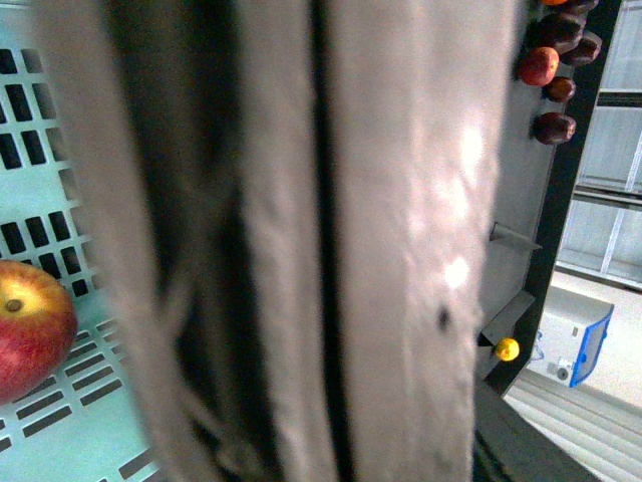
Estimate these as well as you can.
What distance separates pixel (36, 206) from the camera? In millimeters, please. The depth is 264 mm.
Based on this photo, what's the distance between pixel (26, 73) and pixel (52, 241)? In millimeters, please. ~107 mm
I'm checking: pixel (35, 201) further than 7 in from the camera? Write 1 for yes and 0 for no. 1
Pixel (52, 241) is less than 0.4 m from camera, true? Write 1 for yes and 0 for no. 1
